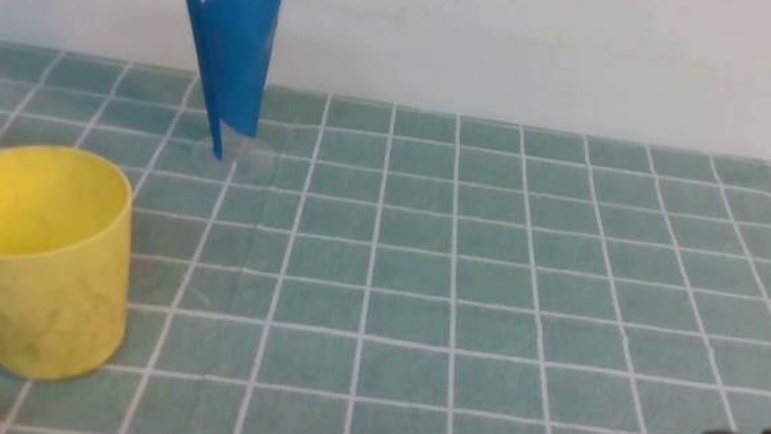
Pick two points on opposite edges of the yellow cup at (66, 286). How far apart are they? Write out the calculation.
Actual span ≈ 10.7 cm
Edges: (66, 147), (66, 378)
Apparent span = 378 - 147 = 231 px
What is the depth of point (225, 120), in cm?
52.6
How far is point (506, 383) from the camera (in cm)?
43.5
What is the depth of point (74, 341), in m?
0.369
